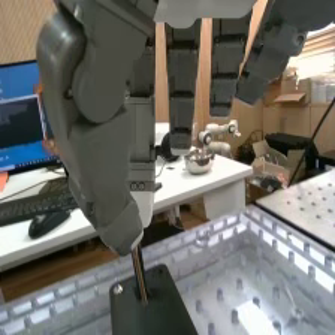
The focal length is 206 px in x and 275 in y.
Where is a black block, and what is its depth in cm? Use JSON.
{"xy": [165, 310], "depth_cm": 19.5}
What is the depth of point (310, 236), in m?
0.265
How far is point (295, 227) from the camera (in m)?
0.287
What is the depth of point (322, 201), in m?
0.328
